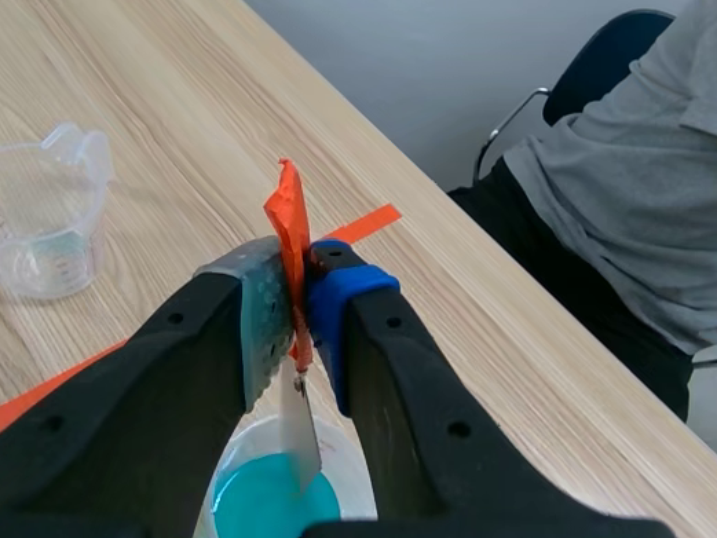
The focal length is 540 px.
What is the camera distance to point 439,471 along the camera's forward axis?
2.41 inches

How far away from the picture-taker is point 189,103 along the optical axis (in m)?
0.552

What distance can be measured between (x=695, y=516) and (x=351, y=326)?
1.505 ft

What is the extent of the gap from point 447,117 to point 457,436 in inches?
40.81

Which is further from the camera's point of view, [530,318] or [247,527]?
[530,318]

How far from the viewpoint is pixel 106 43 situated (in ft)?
1.884

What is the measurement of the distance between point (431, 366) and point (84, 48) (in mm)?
625

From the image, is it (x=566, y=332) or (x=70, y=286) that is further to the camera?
(x=566, y=332)

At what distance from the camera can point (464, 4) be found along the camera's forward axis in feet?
2.836

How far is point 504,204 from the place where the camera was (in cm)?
79.7

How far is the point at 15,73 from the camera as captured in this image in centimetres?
52.1

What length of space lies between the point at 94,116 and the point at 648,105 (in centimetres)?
63.5

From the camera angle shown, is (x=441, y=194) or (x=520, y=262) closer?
(x=441, y=194)

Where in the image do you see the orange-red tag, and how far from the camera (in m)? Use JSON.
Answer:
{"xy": [291, 216], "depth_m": 0.116}

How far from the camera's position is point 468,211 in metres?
0.820

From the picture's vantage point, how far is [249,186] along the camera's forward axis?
0.510m

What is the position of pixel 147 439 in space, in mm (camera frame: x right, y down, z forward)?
(-29, 24, 75)

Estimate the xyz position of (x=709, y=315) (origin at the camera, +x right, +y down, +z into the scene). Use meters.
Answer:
(0.458, 0.061, 0.705)
